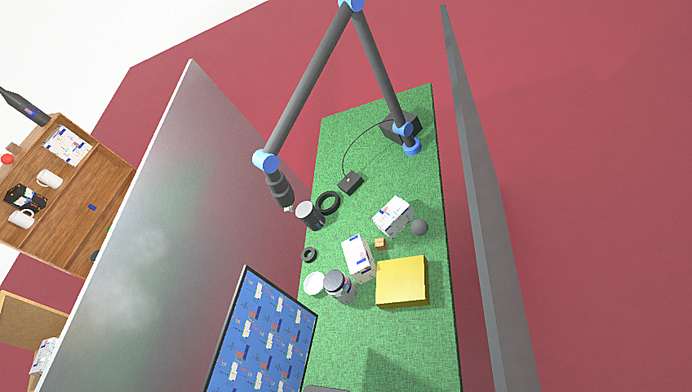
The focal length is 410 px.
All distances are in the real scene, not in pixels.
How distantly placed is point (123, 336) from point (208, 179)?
682mm

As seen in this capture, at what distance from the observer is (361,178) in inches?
62.30

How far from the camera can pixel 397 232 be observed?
1.388 m

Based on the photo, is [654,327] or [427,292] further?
[654,327]

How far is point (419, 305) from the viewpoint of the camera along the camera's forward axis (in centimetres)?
120.9

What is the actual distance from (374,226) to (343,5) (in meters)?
0.726

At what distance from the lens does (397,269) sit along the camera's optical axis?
49.85 inches

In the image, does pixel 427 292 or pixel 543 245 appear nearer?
pixel 427 292

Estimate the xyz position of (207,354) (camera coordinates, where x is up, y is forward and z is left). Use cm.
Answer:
(-57.0, 146.9, 49.9)

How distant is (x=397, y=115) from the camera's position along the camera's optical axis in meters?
1.427

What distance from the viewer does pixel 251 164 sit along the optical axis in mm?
1971

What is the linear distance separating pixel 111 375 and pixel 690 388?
1.943m

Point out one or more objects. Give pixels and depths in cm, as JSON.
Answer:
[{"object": "box", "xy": [359, 259], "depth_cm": 131.0}, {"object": "bowl", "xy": [313, 283], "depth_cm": 143.1}, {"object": "jar", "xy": [340, 287], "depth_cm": 125.2}]

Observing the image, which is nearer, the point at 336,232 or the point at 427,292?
the point at 427,292

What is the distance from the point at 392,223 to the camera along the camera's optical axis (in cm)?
135.2

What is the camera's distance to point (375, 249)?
4.592 feet

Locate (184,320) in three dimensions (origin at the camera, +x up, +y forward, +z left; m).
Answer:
(-0.431, 1.409, 0.558)

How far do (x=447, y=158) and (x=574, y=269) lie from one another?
0.987 metres
